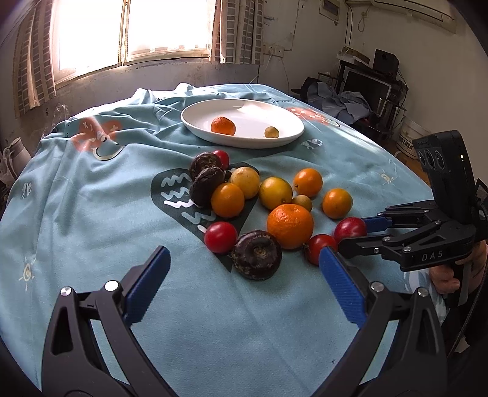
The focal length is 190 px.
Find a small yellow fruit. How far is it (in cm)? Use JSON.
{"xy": [244, 177], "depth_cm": 21.3}
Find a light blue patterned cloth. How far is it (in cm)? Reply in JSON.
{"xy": [100, 194], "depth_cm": 19.6}
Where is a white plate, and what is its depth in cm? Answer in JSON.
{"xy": [251, 117], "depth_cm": 43.0}
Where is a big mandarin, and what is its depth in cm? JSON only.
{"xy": [290, 222], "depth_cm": 15.9}
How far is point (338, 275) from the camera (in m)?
0.082
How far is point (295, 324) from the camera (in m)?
0.121
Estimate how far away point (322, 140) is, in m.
0.360
